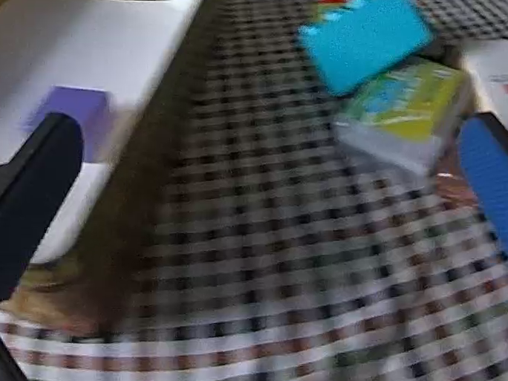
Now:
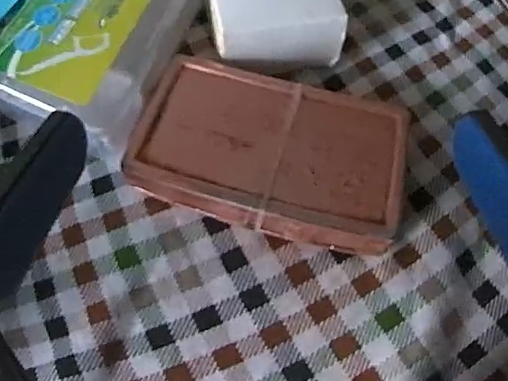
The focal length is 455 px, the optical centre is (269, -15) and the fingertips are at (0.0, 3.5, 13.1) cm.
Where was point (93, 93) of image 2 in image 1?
[428, 138]
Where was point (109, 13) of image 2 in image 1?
[428, 100]
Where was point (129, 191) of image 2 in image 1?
[433, 198]
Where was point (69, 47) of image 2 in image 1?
[405, 114]
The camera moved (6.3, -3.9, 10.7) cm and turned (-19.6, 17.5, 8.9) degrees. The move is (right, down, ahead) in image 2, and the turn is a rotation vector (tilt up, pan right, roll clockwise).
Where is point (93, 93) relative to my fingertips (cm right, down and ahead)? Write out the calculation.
Match in image 1: (428, 138)
Lens distortion: too large to triangulate
Estimated depth: about 11.4 cm
Right of the camera: about -4.7 cm
Down from the camera: about 2.9 cm
From the fingertips = (right, down, depth) - fingertips = (-4.7, 2.9, 11.4) - (0.0, 3.5, 13.1) = (-4.7, -0.6, -1.7) cm
Is that point where the fingertips would close? maybe
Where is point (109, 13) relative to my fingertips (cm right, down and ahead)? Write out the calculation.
Match in image 1: (428, 100)
Lens distortion: too large to triangulate
Estimated depth: about 13.5 cm
Right of the camera: about -5.0 cm
Down from the camera: about 0.9 cm
From the fingertips = (right, down, depth) - fingertips = (-5.0, 0.9, 13.5) - (0.0, 3.5, 13.1) = (-5.0, -2.6, 0.4) cm
Is that point where the fingertips would close? no
